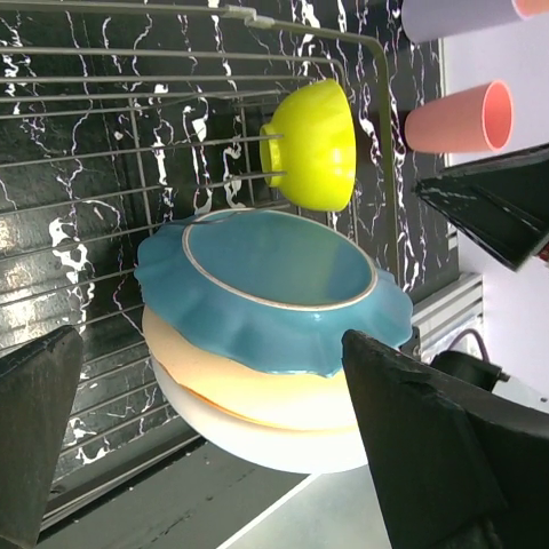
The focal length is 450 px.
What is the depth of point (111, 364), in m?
0.375
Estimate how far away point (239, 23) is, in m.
0.415
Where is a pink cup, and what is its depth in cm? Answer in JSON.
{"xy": [471, 120], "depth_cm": 50.2}
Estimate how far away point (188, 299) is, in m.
0.281
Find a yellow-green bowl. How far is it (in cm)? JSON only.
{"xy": [313, 151], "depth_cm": 34.2}
